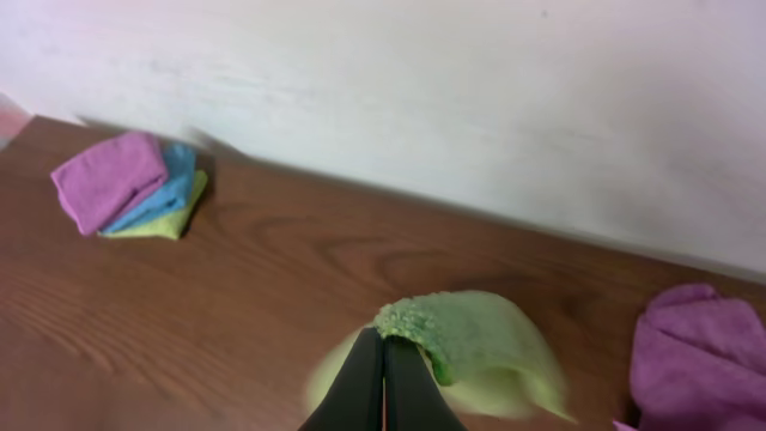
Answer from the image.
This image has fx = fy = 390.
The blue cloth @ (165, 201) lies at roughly 57.2 cm from the camera.
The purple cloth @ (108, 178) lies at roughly 57.0 cm from the camera.
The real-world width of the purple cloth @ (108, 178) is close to 15.6 cm.
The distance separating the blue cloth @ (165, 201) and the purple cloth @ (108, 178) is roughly 9.1 cm.
